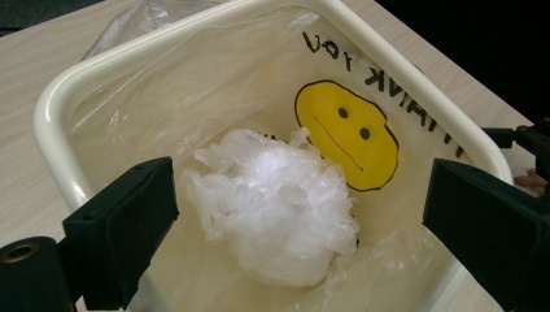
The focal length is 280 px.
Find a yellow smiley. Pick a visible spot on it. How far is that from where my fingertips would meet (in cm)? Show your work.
Where the fingertips would meet: at (299, 174), depth ≈ 11.4 cm
Yellow smiley: at (346, 134), depth ≈ 19.7 cm
Forward = object depth - fingertip depth = 19.7 - 11.4 = 8.3 cm
Right of the fingertips ≈ 4.0 cm
Down from the fingertips ≈ -2.3 cm
Straight-line distance = √(forward² + right² + down²) = √(8.3² + 4.0² + (-2.3)²) = 9.5 cm
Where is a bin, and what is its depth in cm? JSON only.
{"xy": [52, 124], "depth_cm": 10.0}
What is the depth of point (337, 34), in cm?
16.1
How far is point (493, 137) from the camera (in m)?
0.30
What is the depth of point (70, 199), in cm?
9.3
